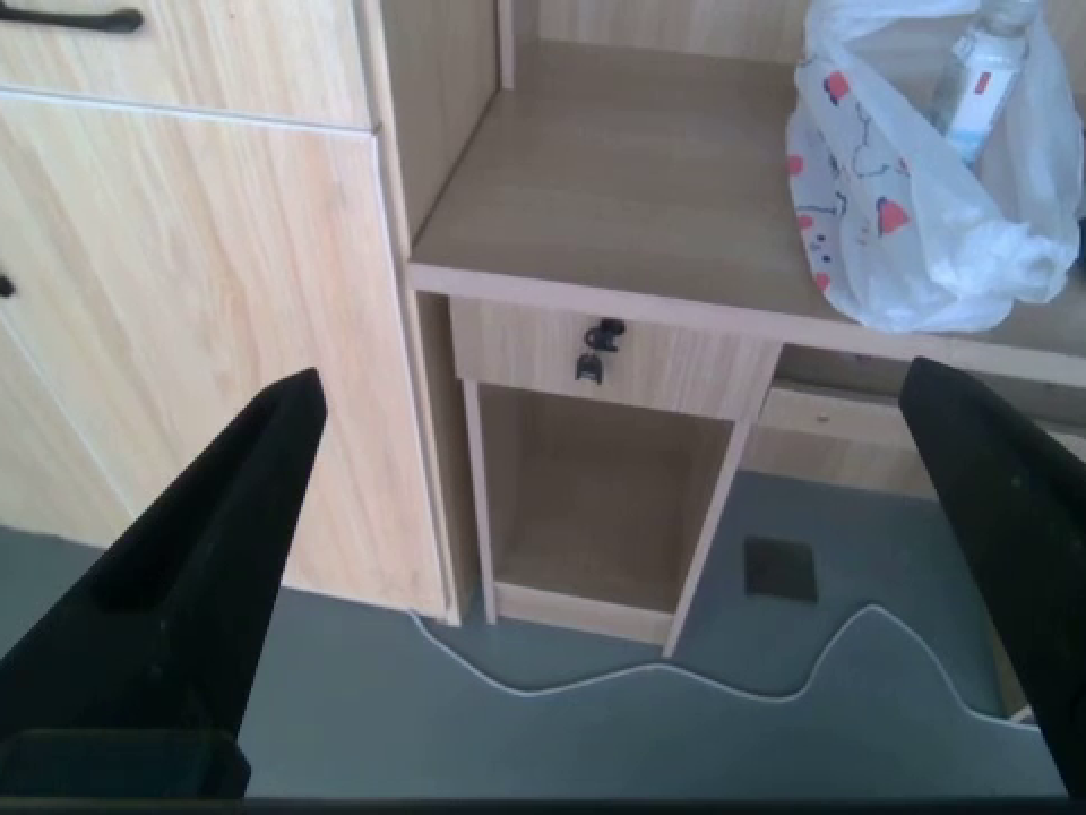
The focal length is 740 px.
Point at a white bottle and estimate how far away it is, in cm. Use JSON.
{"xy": [989, 53], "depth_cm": 52.1}
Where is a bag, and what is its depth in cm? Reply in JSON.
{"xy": [940, 241], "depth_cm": 45.3}
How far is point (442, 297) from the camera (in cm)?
65.0
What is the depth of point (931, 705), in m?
0.979
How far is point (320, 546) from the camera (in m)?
0.896
